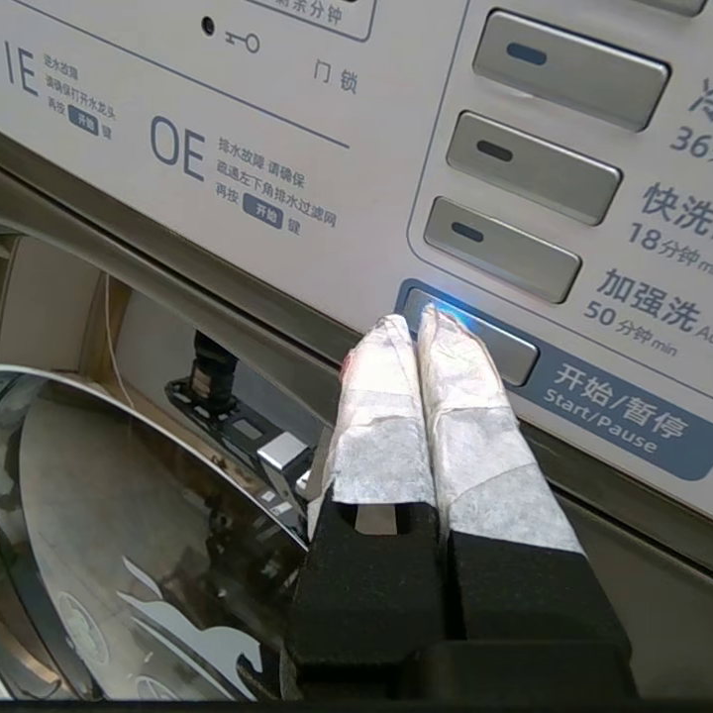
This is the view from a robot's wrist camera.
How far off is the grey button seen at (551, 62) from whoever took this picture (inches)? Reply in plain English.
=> Along the camera's viewing axis, the grey button seen at (551, 62) is 3.9 inches out.
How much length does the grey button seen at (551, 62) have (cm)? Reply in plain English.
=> Along its longest axis, the grey button seen at (551, 62) measures 2.9 centimetres.
